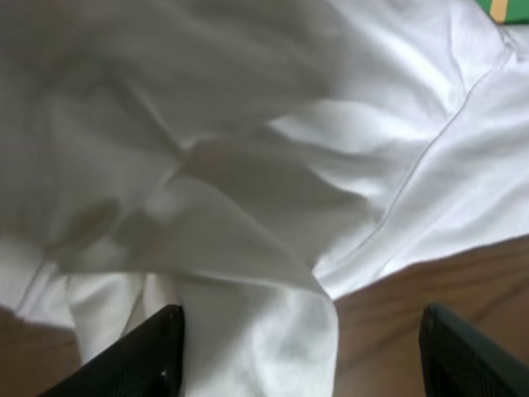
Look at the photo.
The horizontal offset in the image from the tool tip to the white fabric near (240, 141) is 0.019 m to the left.
The white fabric near (240, 141) lies ahead of the gripper tips, along the gripper axis, by 0.059 m.
